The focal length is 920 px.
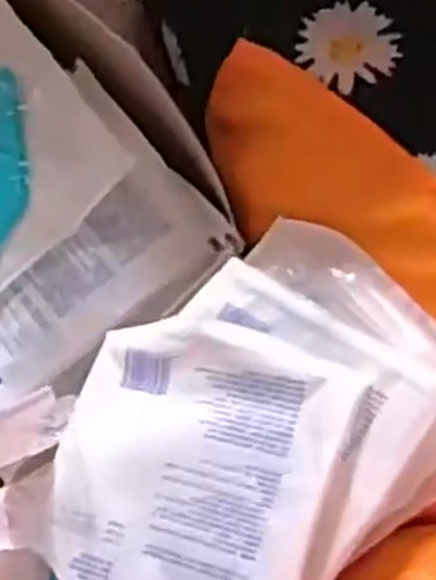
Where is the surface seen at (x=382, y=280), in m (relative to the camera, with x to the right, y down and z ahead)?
(0.072, -0.003, 0.416)

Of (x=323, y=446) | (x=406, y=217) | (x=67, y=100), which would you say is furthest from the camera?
(x=67, y=100)

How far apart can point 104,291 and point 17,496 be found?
118mm

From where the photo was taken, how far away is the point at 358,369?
0.38 metres

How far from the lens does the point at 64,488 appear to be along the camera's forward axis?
397 millimetres

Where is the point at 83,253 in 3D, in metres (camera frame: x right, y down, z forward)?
(-0.070, -0.019, 0.482)

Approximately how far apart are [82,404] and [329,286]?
0.12 m

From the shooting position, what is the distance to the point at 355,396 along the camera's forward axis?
0.37m

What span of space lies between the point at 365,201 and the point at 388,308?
0.165 feet

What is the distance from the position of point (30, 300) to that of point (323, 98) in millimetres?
179

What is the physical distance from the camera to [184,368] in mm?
396

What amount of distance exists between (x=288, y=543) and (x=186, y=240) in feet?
0.61

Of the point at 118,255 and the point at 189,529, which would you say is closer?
the point at 189,529

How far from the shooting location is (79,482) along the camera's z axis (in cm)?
39.6

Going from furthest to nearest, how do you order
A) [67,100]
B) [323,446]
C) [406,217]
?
[67,100] > [406,217] > [323,446]

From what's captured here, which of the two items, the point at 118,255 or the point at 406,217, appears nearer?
the point at 406,217

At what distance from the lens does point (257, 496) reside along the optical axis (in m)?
0.37

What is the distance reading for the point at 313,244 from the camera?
16.79 inches

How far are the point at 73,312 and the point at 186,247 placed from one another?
0.07 meters

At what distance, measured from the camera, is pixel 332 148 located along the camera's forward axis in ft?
1.41

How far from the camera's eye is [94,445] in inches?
15.81

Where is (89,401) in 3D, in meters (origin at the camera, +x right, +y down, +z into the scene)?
(-0.058, 0.050, 0.412)

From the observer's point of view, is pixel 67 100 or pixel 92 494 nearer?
pixel 92 494
